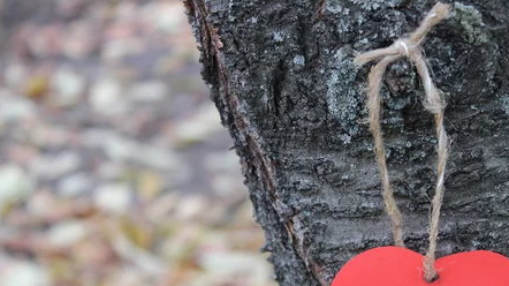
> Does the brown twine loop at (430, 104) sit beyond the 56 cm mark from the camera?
no
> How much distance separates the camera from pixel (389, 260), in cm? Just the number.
43.2
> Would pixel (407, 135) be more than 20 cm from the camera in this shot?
yes
